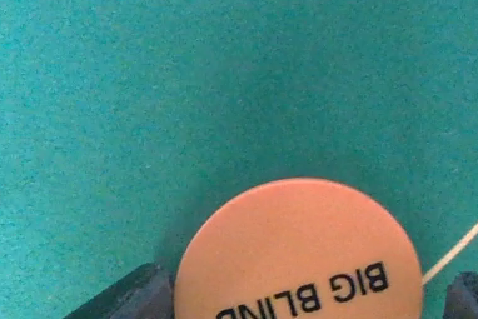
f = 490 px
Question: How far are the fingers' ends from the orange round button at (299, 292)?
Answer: 3 mm

